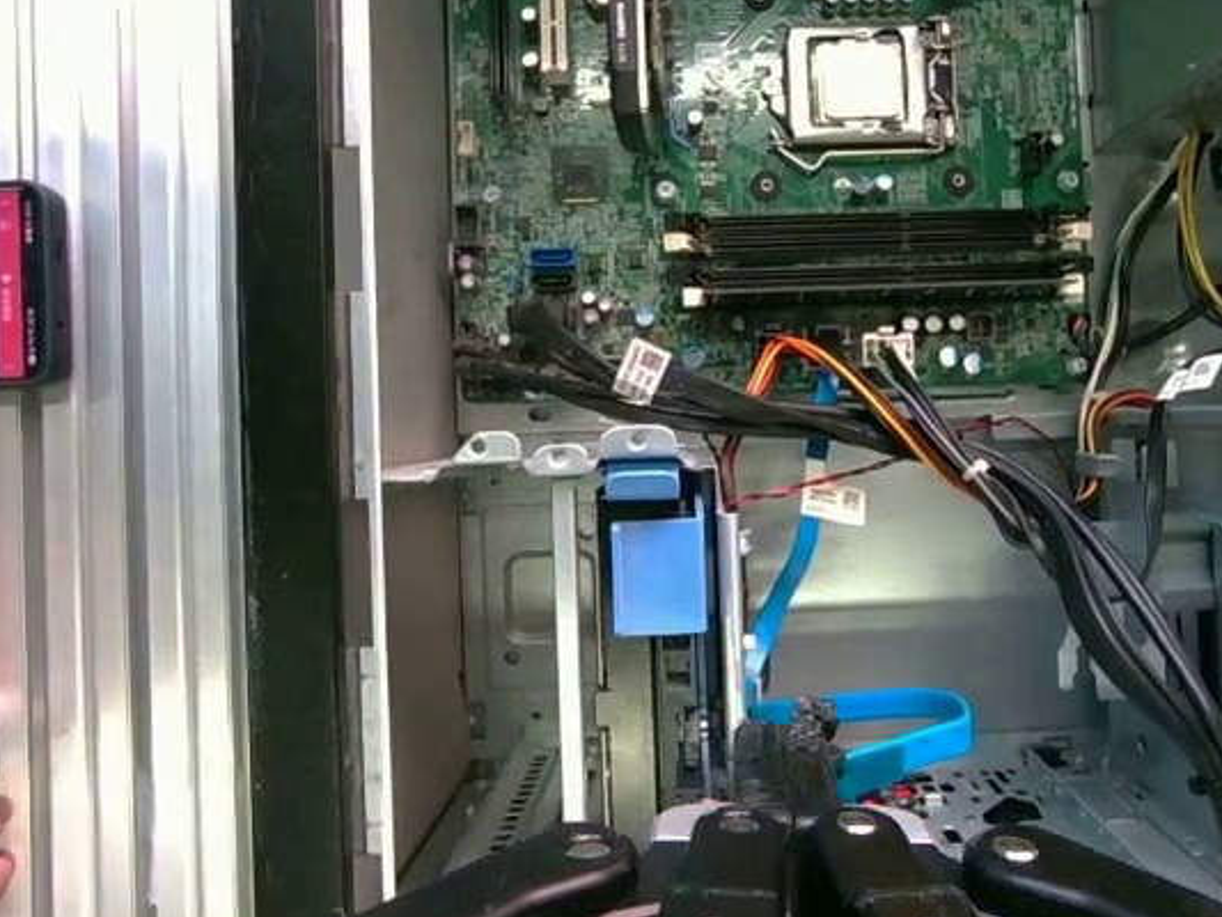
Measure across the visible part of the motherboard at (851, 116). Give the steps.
Physical span ~ 24.1 cm
Endpoints: (455, 116), (1078, 116)
Apparent span = 1078 - 455 = 623 px
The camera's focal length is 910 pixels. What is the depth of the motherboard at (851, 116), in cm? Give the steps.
Distance from the camera = focal length * physical span / apparent span = 910 * 24.1 / 623 = 35.2 cm
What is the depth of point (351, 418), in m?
0.195
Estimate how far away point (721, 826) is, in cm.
11.7
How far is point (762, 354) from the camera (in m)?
0.316
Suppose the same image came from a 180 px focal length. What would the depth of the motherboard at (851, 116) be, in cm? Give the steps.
Distance from the camera = focal length * physical span / apparent span = 180 * 24.1 / 623 = 7.0 cm
